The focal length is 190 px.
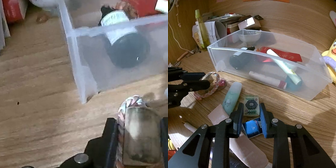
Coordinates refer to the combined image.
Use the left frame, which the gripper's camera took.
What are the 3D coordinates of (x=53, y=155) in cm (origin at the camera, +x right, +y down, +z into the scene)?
(-2.8, 5.9, 14.6)

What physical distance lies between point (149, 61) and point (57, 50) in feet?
0.385

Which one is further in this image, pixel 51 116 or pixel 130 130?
pixel 51 116

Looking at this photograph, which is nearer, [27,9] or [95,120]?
[95,120]

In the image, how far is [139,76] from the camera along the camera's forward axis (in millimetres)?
178

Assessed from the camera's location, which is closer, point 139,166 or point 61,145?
point 139,166

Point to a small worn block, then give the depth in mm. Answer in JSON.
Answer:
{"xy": [142, 138], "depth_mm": 107}

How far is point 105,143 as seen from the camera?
0.093 metres

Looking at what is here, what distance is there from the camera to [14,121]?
173mm

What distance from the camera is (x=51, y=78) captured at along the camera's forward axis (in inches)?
7.89

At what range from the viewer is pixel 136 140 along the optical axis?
10.8 cm

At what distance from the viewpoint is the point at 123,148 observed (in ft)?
0.361

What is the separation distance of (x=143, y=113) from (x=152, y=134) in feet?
0.052

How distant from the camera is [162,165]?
12.6cm

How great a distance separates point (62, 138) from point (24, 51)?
13.2cm

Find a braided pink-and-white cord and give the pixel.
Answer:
[131,102]

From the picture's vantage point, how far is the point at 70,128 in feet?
0.526

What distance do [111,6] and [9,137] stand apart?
0.768ft

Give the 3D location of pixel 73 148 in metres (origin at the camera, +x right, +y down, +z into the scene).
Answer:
(-0.011, 0.052, 0.148)
